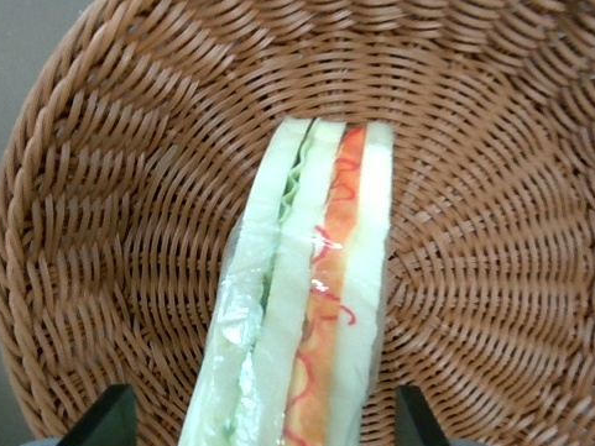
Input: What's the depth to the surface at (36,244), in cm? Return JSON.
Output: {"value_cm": 19.5}
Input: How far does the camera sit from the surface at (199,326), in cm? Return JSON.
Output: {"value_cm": 22.9}
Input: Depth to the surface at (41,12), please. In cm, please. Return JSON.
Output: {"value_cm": 22.9}
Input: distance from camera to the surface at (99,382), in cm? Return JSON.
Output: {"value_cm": 21.1}
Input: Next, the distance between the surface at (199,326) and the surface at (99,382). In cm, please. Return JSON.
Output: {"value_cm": 5.0}
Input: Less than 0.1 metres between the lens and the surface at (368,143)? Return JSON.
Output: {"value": false}
